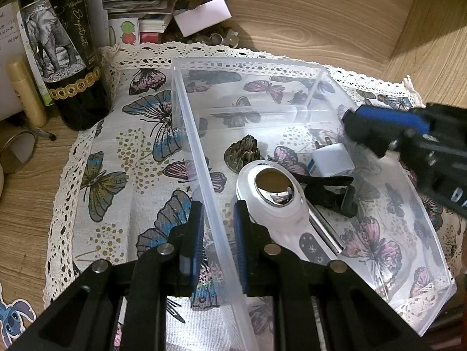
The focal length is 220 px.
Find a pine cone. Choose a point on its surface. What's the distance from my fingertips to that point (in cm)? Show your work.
Where the fingertips would meet: pixel (219, 209), depth ≈ 13.1 cm
Pine cone: pixel (245, 151), depth ≈ 18.5 cm
Ahead = object depth - fingertip depth = 18.5 - 13.1 = 5.4 cm
Right of the fingertips ≈ 2.2 cm
Down from the fingertips ≈ -3.6 cm
Distance = √(ahead² + right² + down²) = √(5.4² + 2.2² + (-3.6)²) = 6.9 cm
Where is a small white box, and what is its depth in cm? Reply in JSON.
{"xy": [332, 161], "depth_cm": 17.4}
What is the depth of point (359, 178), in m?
0.209
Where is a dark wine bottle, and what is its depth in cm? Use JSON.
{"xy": [61, 42], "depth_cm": 13.5}
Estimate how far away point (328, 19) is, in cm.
32.0
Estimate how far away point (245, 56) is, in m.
0.273
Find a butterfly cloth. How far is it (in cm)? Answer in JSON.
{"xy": [135, 172], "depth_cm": 18.2}
